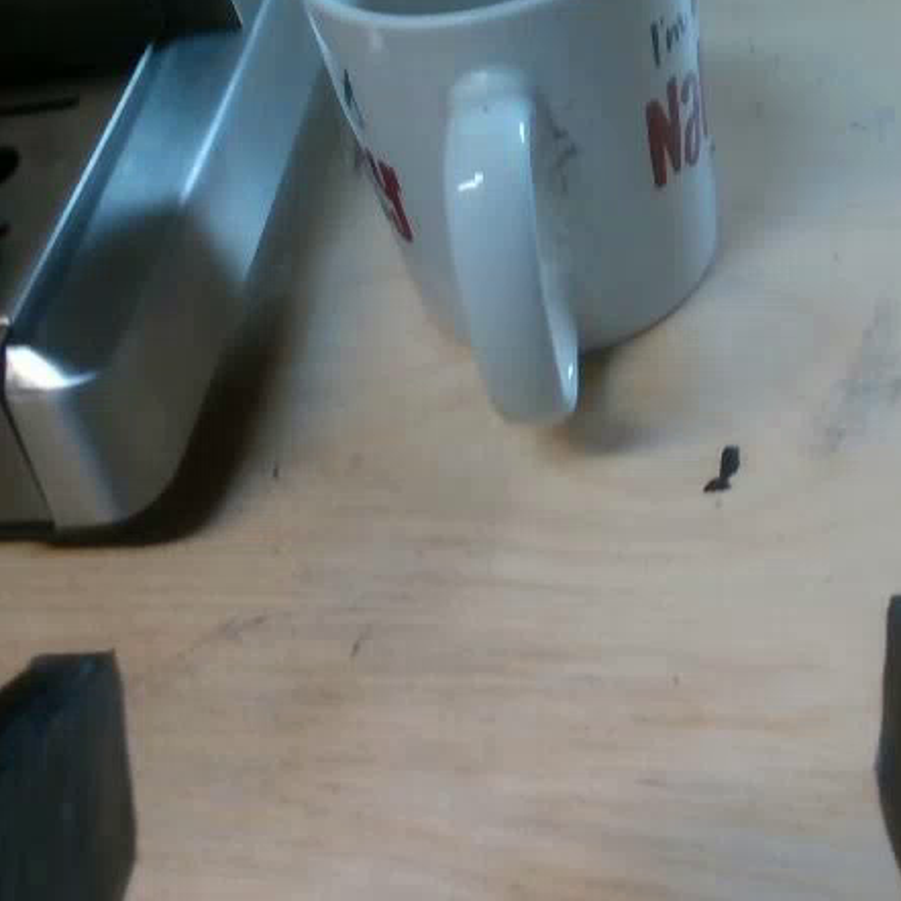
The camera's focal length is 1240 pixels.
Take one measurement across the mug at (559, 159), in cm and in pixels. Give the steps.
Actual size ≈ 7.8 cm
Edge pixels: (374, 177), (711, 145)
Size in the image = √((711 - 374)² + (177 - 145)²) = 339 px
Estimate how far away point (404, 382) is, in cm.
31.0
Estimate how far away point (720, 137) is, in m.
0.34
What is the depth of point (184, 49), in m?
0.33
